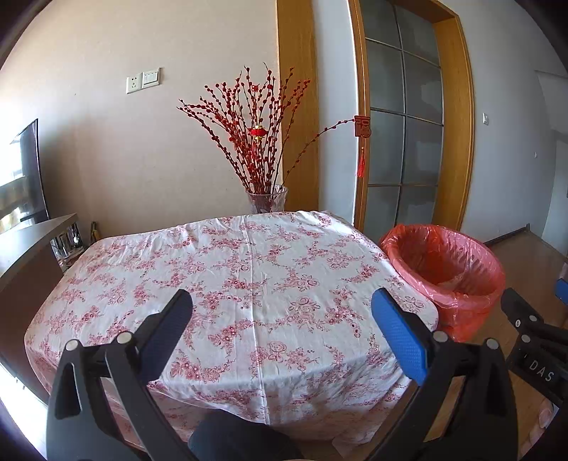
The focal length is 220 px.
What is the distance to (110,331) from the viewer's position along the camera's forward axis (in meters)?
0.203

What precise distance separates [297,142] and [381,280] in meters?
0.701

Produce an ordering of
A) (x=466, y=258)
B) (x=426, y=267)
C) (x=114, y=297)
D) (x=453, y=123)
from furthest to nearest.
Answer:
(x=453, y=123) > (x=426, y=267) > (x=466, y=258) > (x=114, y=297)

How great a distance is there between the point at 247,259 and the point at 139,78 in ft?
3.005

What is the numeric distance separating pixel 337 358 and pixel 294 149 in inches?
31.99

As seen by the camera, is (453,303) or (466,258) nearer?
(453,303)

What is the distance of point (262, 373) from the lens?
184 mm

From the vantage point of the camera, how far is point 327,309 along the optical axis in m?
0.266

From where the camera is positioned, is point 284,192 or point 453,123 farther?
point 453,123

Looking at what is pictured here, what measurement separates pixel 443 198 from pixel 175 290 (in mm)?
1823

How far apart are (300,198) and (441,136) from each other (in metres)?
1.335

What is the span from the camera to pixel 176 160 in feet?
2.654

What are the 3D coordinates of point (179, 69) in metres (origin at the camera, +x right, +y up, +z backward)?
(-0.422, 0.670, -0.639)

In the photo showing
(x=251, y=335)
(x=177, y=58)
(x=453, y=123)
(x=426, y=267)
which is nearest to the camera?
(x=251, y=335)

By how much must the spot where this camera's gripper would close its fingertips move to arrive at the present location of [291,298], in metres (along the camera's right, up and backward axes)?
(0.013, -0.056, -0.158)

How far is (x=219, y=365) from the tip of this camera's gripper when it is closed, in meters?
0.137

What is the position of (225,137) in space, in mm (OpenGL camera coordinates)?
(-229, 381, -805)

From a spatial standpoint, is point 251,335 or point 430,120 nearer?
point 251,335

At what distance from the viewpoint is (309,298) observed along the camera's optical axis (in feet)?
0.945

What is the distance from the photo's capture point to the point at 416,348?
62 mm

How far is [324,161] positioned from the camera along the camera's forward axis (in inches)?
36.11

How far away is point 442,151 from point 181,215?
72.11 inches

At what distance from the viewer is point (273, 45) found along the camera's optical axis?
2.171 feet

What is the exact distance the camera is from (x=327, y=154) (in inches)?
35.63

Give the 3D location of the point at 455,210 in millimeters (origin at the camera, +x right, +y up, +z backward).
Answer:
(1302, 159, -1256)

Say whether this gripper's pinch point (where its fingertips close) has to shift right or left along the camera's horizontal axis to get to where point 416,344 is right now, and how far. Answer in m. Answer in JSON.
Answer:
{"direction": "right", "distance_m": 0.051}

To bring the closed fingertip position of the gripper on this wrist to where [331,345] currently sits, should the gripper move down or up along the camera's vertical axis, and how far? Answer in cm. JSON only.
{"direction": "down", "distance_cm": 9.2}
